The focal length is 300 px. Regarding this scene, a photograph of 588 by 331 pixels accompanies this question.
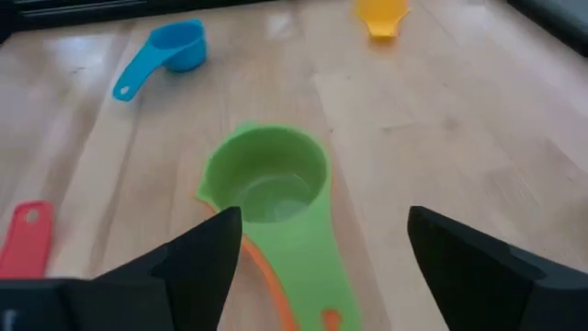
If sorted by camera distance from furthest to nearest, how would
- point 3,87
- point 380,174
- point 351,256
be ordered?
point 3,87 > point 380,174 > point 351,256

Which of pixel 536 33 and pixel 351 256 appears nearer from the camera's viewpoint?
pixel 351 256

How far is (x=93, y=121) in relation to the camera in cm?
30.3

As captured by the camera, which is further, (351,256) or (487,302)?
(351,256)

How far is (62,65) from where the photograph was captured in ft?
1.230

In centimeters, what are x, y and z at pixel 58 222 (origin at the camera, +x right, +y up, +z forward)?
(-18.5, -4.3, 23.0)

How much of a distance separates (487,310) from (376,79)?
287 mm

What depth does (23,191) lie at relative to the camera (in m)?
0.251

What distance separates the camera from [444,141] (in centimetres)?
26.2

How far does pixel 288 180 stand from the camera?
22.4 centimetres

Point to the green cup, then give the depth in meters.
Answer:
[266,179], 0.227 meters

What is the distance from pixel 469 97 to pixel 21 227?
0.401 m

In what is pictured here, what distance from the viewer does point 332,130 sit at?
27.7cm

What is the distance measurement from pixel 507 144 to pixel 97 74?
1.466 ft

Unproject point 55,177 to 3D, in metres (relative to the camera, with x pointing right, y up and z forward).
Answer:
(-0.211, -0.009, 0.259)

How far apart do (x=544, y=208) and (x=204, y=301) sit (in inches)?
9.87

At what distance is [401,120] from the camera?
0.919 feet

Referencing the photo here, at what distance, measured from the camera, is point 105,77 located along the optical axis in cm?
35.2
